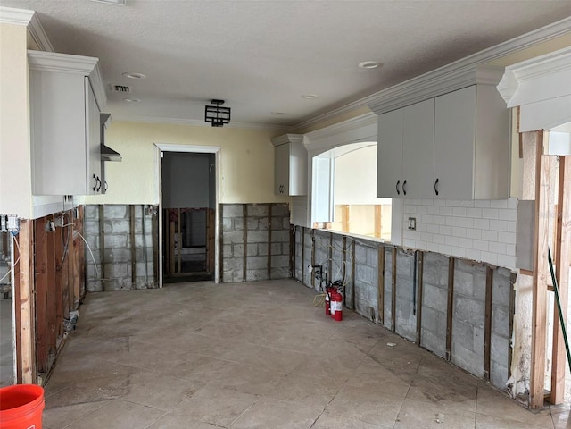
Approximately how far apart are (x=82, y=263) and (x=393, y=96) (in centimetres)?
496

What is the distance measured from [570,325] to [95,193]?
3.99 m

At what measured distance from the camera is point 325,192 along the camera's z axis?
636cm

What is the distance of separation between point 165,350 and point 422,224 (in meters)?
2.84

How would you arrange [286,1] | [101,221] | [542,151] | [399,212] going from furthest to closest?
[101,221], [399,212], [542,151], [286,1]

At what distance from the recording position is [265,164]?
716 cm

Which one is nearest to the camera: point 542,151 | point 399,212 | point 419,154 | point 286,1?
point 286,1

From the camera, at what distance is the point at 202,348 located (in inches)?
165

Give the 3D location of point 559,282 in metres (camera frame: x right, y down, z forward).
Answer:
(1.99, 0.49, 3.01)

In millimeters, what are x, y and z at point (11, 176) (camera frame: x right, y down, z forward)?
(-1752, -242, 2654)

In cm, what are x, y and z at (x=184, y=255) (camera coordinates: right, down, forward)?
(-229, 92, 940)

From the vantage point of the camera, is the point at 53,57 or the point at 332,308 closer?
the point at 53,57

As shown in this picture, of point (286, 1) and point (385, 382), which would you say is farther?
point (385, 382)

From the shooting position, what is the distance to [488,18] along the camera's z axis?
8.59 ft

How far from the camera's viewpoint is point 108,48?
3254 millimetres

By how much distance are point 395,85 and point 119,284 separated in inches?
196

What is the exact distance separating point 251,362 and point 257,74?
8.85 feet

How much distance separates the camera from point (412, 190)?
3.70 m

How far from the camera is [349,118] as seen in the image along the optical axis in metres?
5.34

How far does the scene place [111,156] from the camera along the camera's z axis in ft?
13.4

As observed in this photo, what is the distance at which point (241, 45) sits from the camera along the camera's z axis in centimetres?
314

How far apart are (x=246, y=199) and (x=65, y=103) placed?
171 inches
